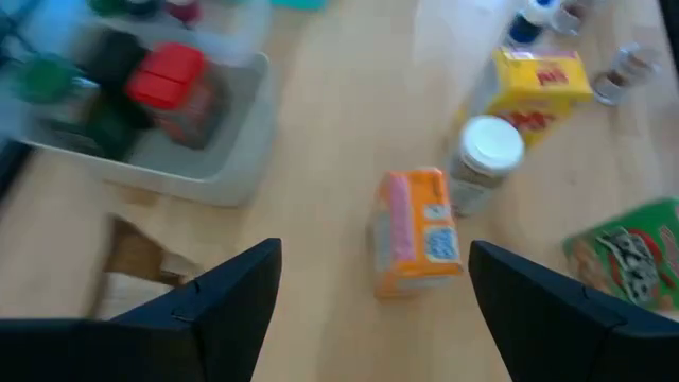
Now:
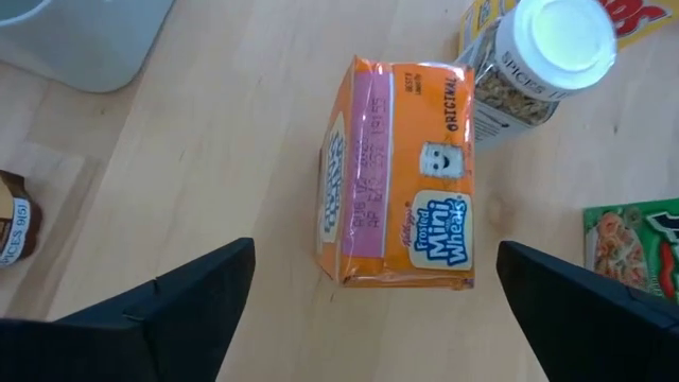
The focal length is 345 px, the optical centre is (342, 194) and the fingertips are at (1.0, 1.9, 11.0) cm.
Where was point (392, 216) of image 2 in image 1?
[416, 240]
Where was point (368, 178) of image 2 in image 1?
[401, 225]
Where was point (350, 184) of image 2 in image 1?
[393, 228]
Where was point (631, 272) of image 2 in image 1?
[599, 278]
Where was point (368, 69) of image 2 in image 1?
[394, 176]
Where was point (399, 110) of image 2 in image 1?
[411, 192]
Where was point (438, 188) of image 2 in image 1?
[435, 224]
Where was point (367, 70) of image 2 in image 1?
[394, 177]
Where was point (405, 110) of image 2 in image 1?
[414, 191]
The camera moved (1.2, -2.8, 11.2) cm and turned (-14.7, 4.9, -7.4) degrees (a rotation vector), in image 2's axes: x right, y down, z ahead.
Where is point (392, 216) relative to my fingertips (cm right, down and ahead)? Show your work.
In image 1: (416, 240)
Lens distortion: small
With the camera's turn undone = (416, 240) rotated by (14.7, -4.9, 7.4) degrees = (385, 158)
Disparity in y = 158 - 216 = -58 px
Pixels from centre = 158 - 194 = -36 px
Depth = (focal length * move down - pixels from centre * move ahead) / disparity = (345 * (-2.8) - (-36) * 11.2) / (-58) = (-966 - (-403.2)) / (-58) = -562.8 / (-58) = 9.7 cm
Right of the camera = (x - centre x) * depth / focal length = (392 - 342) * 9.7 / 345 = 1.4 cm
Down from the camera = (y - centre y) * depth / focal length = (216 - 194) * 9.7 / 345 = 0.6 cm
Offset = (right, down, depth) - fingertips = (1.4, 0.6, 9.7) - (1.0, 1.9, 11.0) = (0.4, -1.3, -1.3) cm
Would closing now pinch that exact spot? maybe
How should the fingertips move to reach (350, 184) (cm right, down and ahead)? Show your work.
In image 1: (393, 228)
Lens distortion: small
With the camera's turn undone = (393, 228) rotated by (14.7, -4.9, 7.4) degrees = (364, 144)
Disparity in y = 144 - 184 = -40 px
Pixels from centre = 144 - 194 = -50 px
Depth = (focal length * move down - pixels from centre * move ahead) / disparity = (345 * (-2.8) - (-50) * 11.2) / (-40) = (-966 - (-560)) / (-40) = -406 / (-40) = 10.2 cm
Right of the camera = (x - centre x) * depth / focal length = (350 - 342) * 10.2 / 345 = 0.2 cm
Down from the camera = (y - centre y) * depth / focal length = (184 - 194) * 10.2 / 345 = -0.3 cm
Offset = (right, down, depth) - fingertips = (0.2, -0.3, 10.2) - (1.0, 1.9, 11.0) = (-0.8, -2.2, -0.8) cm
Would closing now pinch that exact spot? no
